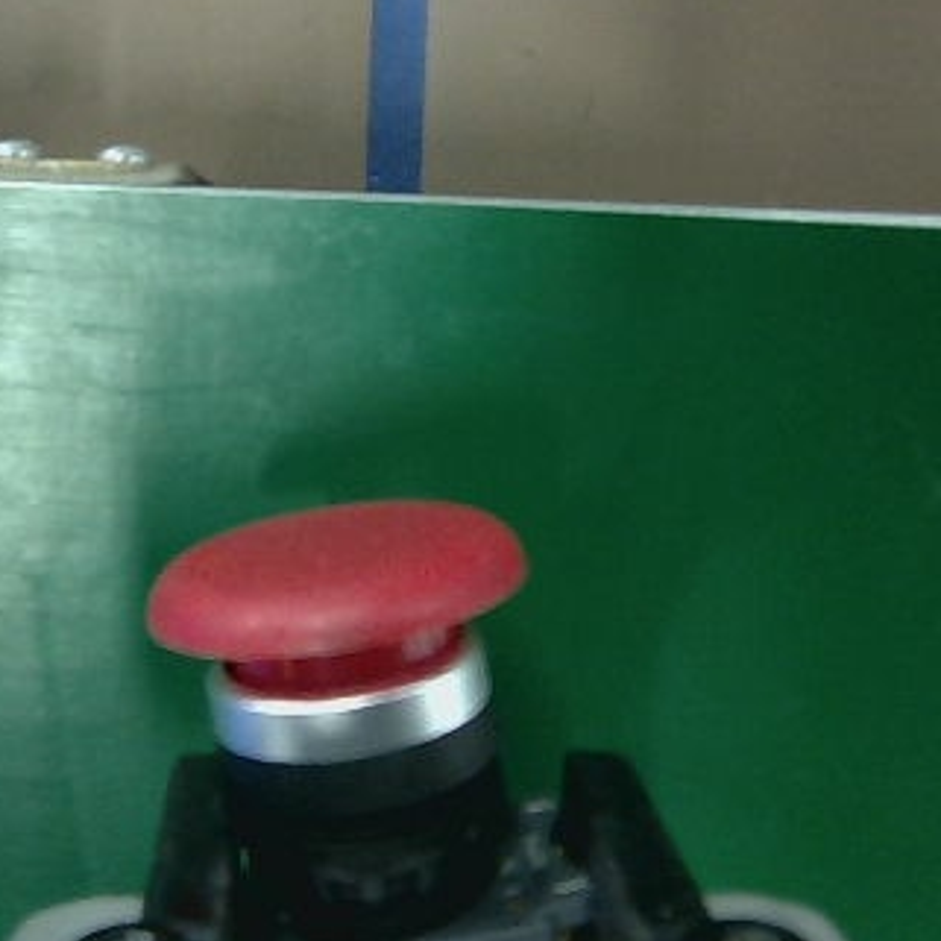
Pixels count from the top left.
The physical length of the red button comes to roughly 4.2 cm.
